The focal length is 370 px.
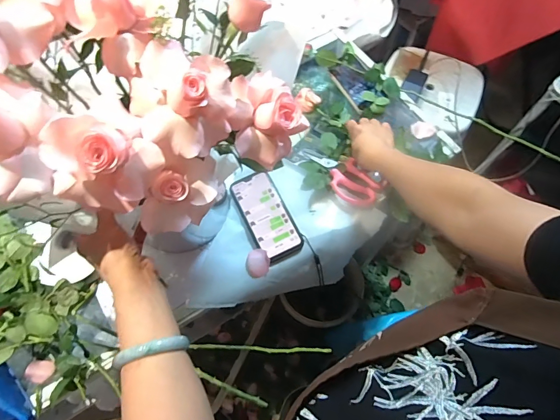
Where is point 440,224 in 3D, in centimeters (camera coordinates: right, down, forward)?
(18.8, 1.7, 44.2)

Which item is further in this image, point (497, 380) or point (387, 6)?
point (387, 6)

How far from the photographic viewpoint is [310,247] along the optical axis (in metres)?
0.63

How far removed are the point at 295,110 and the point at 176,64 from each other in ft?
0.39

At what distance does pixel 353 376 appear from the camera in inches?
10.90

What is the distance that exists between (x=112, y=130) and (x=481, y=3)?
1071 mm

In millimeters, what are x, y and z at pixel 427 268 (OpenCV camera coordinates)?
(573, 229, 1459)

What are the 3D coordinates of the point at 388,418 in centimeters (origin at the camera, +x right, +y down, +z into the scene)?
(6.6, 12.7, 22.4)

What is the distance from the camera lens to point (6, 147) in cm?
27.3

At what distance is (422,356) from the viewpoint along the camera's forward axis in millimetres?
272

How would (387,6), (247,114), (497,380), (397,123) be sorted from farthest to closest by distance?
(387,6) → (397,123) → (247,114) → (497,380)

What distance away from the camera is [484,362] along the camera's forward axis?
239mm

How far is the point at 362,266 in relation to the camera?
55.75 inches

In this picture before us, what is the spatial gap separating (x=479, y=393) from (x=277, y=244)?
0.41 m

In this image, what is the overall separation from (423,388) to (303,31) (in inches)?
40.92

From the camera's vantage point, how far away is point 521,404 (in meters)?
0.20

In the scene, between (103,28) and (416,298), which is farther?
(416,298)

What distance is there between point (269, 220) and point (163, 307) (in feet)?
0.98

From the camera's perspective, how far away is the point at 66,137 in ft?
0.88

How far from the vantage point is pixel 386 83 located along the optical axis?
2.482 feet

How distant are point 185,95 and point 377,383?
25.9cm

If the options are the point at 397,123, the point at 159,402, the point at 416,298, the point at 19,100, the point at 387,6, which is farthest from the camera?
the point at 416,298

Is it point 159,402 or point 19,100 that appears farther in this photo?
point 159,402
